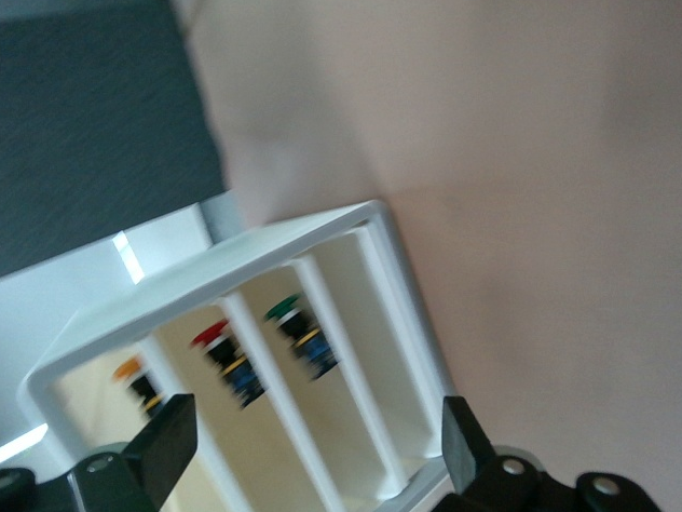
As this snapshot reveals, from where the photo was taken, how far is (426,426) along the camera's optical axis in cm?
44.8

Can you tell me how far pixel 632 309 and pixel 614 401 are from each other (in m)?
0.07

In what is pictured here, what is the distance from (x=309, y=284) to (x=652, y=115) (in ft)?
0.82

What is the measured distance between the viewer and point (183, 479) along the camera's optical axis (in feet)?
1.43

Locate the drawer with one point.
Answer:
(95, 407)

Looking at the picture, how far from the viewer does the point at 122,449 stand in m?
0.12

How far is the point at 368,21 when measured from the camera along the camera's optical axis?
300 millimetres

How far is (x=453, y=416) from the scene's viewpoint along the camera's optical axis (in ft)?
0.44

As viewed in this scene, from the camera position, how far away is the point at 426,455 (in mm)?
431

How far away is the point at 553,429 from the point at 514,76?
10.23 inches

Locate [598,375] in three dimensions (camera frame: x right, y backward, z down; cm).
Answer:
(16.5, -26.3, 7.6)

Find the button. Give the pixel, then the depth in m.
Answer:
[135,377], 0.343 m

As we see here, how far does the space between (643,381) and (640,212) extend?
10.5 centimetres

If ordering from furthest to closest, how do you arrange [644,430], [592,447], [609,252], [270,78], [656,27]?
[270,78]
[592,447]
[644,430]
[609,252]
[656,27]

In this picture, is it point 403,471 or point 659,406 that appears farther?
point 403,471

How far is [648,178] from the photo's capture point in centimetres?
19.4

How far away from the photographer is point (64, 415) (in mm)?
261

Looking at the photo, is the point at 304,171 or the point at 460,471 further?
the point at 304,171

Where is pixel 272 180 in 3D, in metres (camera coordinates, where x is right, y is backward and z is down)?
(-0.093, -0.573, -0.102)
